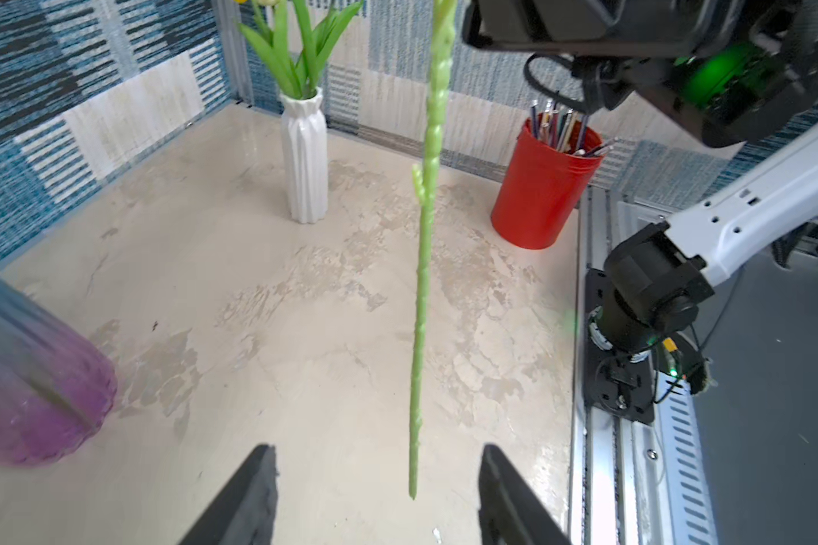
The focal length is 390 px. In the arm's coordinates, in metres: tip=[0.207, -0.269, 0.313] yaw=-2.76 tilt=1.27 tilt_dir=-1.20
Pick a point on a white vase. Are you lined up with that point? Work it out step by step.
White vase: at (301, 119)
Where the gripper would land, going straight down: below the image
Error right in the image ≈ -0.091 m
Error up in the image ≈ 0.409 m
Image right, in the arm's axes = (cos(yaw), sin(yaw)) = (cos(-2.76), sin(-2.76)) = (-0.928, -0.372)
Image up, in the arm's axes = (-sin(yaw), cos(yaw)) = (0.372, -0.928)
Move = error right × image right + error up × image up = -0.091 × (-0.928, -0.372) + 0.409 × (0.372, -0.928) = (0.237, -0.346) m
New position = tip + move = (0.207, -0.269) + (0.237, -0.346) = (0.444, -0.615) m
Length of the move = √(0.237² + (-0.346)²) = 0.419 m
Lined up (within 0.02 m)? 0.419 ≥ 0.02, so no
